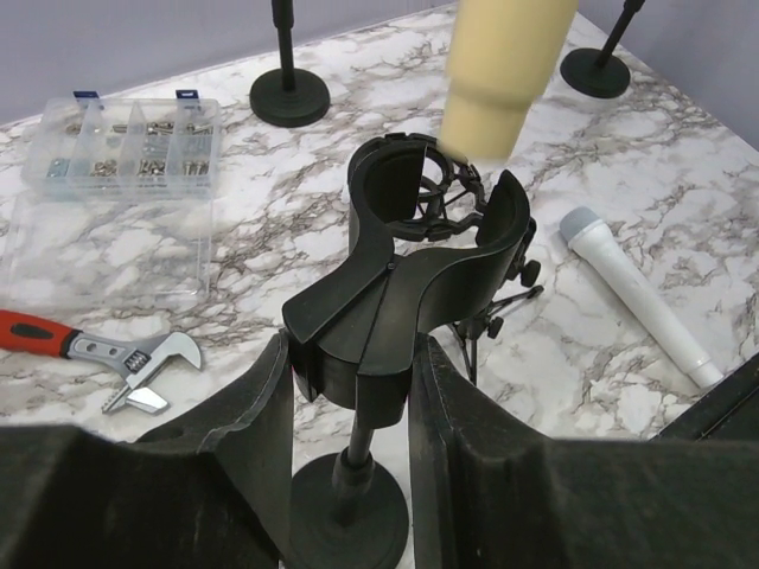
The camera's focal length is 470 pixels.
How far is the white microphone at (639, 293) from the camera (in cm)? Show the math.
Actual size ~ 23.2 cm
Endpoints: (568, 214), (719, 380)
Apparent size = sqrt((719 - 568)**2 + (380 - 214)**2) = 224 px
Distance = focal length * actual size / apparent size = 470 * 23.2 / 224 = 48.7 cm
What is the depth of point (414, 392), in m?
0.118
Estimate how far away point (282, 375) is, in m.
0.110
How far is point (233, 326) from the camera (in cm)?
47.0
